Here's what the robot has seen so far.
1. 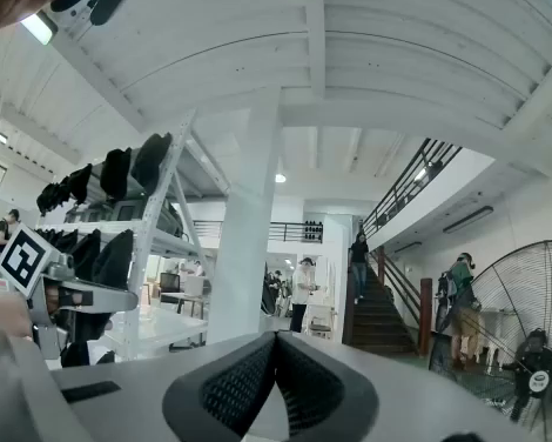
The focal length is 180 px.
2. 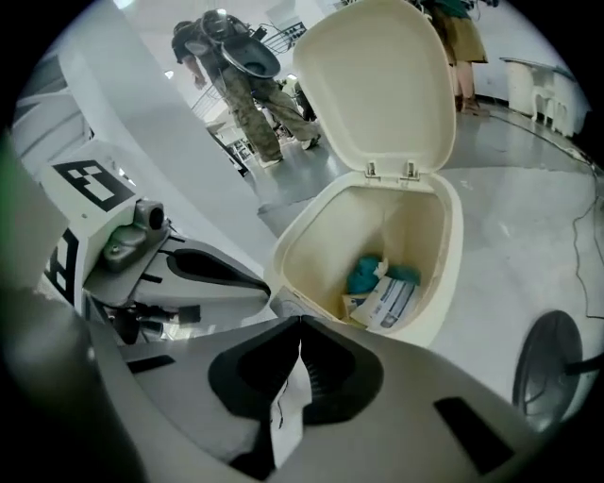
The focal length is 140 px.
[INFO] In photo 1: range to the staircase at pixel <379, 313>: 3.1 metres
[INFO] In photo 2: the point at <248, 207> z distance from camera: 0.6 metres
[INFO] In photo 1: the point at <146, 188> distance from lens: 0.6 metres
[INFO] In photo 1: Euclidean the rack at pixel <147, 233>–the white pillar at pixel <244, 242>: 0.5 metres
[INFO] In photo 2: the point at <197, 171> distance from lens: 0.4 metres
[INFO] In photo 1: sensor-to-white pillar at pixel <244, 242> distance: 0.9 metres
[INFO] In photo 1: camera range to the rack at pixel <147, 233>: 0.5 metres
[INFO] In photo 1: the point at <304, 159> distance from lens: 7.1 metres
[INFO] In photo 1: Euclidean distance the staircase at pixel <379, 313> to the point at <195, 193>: 3.9 metres
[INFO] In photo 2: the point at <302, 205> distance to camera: 0.5 metres
